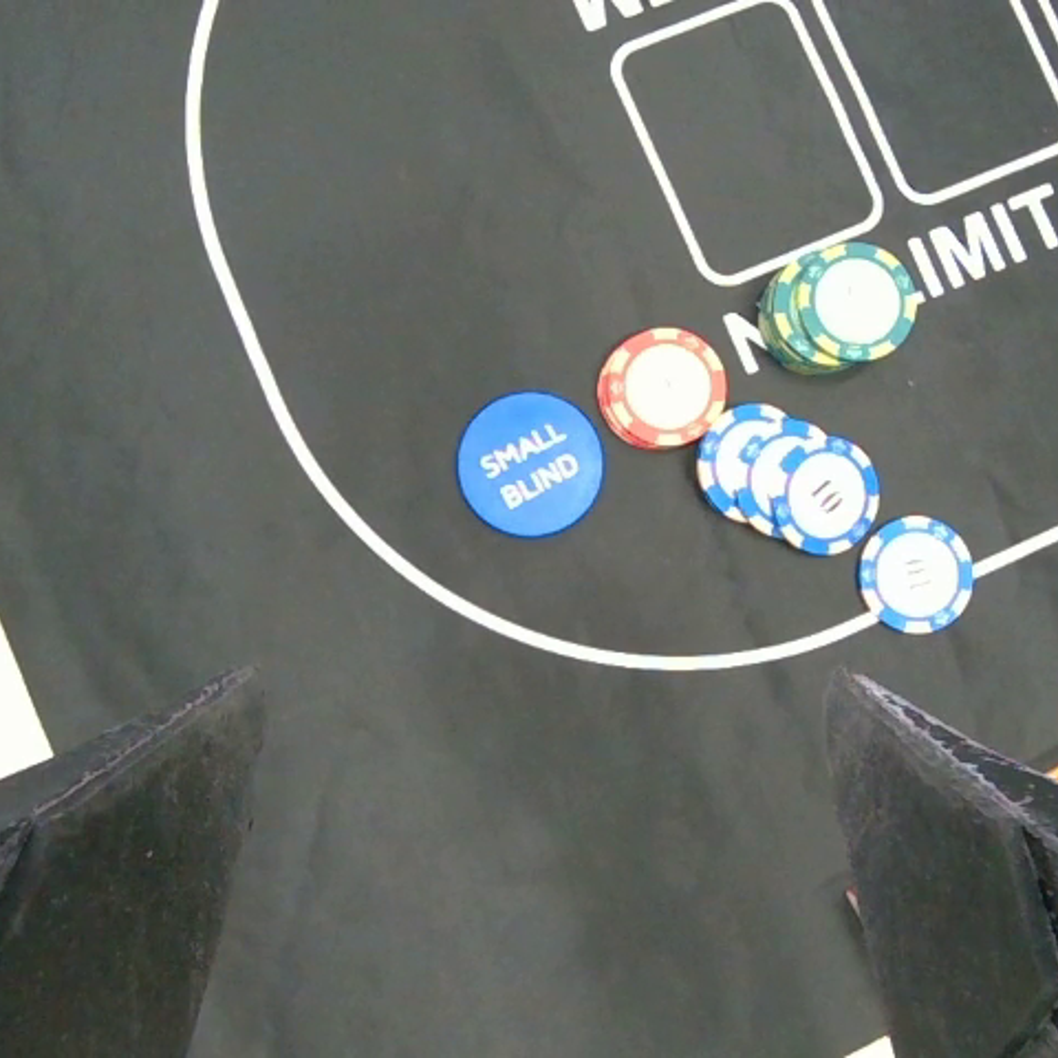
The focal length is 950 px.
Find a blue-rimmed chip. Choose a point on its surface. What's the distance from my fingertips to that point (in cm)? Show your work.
Where the fingertips would meet: pixel (543, 693), depth ≈ 14.8 cm
Blue-rimmed chip: pixel (913, 560), depth ≈ 32.2 cm
Forward = object depth - fingertip depth = 32.2 - 14.8 = 17.4 cm
Right of the fingertips ≈ 11.7 cm
Down from the fingertips ≈ -1.6 cm
Straight-line distance = sqrt(forward^2 + right^2 + down^2) = sqrt(17.4^2 + 11.7^2 + (-1.6)^2) = 21.0 cm
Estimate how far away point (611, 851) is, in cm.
31.4
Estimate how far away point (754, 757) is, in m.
0.318
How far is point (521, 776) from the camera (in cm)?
31.4
